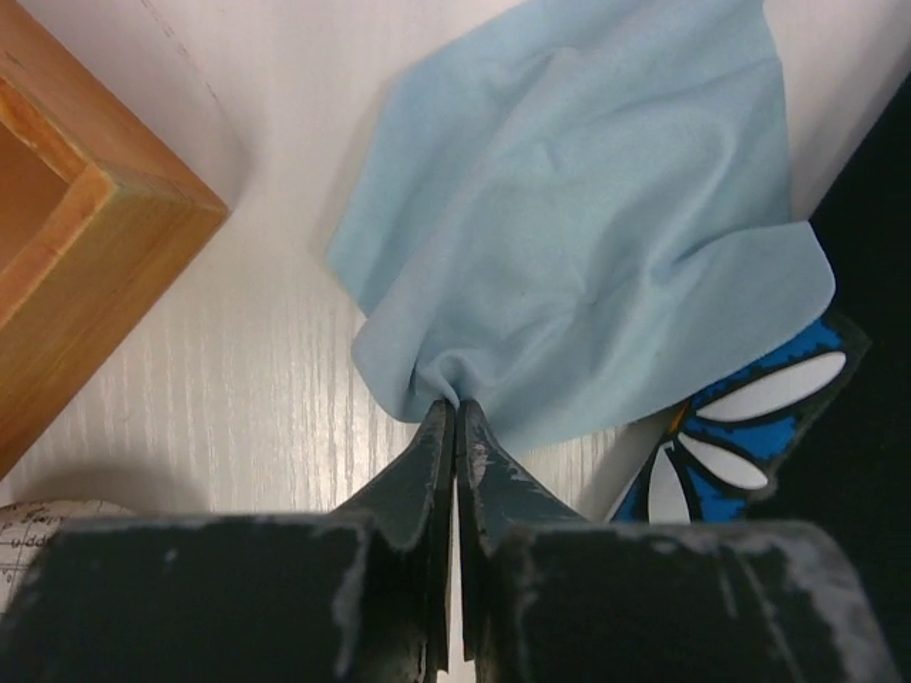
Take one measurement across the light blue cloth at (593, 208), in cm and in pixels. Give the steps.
True size: about 11.4 cm
Endpoints: (336, 273), (788, 160)
Size in pixels = sqrt((788 - 336)^2 + (273 - 160)^2) = 466 px
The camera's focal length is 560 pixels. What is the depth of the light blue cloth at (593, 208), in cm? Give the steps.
Depth = focal length * true size / size in pixels = 560 * 11.4 / 466 = 13.7 cm
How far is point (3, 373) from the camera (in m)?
0.117
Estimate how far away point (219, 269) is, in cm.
14.6
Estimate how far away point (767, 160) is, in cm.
12.9
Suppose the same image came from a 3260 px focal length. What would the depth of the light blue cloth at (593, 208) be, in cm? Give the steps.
Depth = focal length * true size / size in pixels = 3260 * 11.4 / 466 = 79.8 cm
